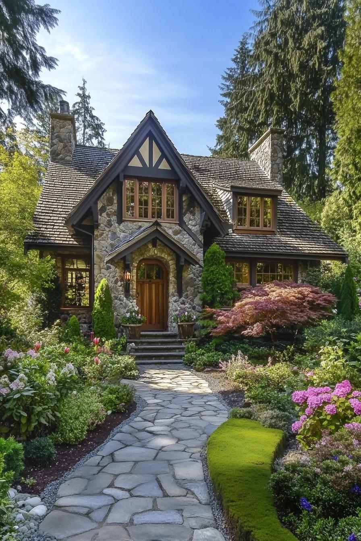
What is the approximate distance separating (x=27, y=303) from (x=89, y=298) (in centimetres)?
207

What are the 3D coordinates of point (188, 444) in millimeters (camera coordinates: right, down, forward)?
(103, 2289, 4949)

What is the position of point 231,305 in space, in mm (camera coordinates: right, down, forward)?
(1781, 1222, 13031)

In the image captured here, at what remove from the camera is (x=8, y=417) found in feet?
15.1

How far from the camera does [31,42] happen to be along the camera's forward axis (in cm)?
987

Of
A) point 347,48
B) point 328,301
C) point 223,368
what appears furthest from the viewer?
point 347,48

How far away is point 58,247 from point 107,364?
570cm

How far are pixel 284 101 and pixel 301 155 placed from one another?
11.6 ft

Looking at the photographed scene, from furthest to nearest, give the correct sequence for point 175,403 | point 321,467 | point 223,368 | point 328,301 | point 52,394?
1. point 328,301
2. point 223,368
3. point 175,403
4. point 52,394
5. point 321,467

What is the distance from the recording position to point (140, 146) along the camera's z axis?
504 inches

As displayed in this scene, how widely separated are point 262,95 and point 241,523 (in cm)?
2488

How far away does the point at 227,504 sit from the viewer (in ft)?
10.4

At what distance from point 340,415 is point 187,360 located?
6.86 meters

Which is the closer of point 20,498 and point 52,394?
point 20,498

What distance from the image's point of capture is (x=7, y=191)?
12.4m

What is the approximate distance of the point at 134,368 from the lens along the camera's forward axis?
9.28 metres

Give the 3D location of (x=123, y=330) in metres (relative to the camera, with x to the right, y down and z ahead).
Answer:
(-1.85, 1.94, 12.12)

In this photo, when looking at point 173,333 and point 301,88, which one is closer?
point 173,333

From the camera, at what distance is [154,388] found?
26.2 ft

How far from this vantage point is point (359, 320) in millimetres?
10359

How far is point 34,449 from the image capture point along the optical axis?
14.0ft

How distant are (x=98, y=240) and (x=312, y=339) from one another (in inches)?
285
